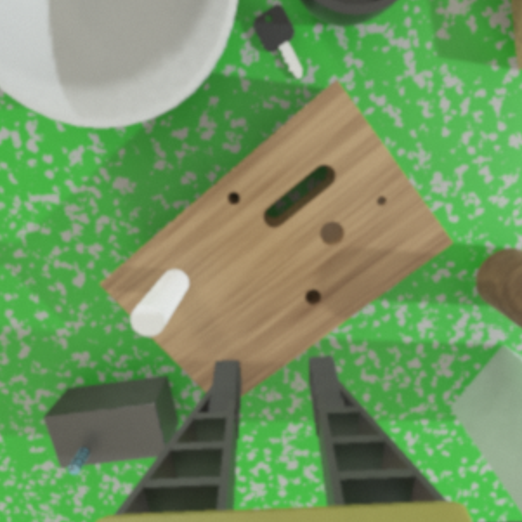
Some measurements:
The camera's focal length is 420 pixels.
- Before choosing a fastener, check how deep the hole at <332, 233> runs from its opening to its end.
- 7 mm
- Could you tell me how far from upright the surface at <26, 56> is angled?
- 29 degrees
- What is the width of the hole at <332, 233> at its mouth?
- 13 mm
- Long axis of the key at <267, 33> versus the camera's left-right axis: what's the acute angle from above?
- 59 degrees
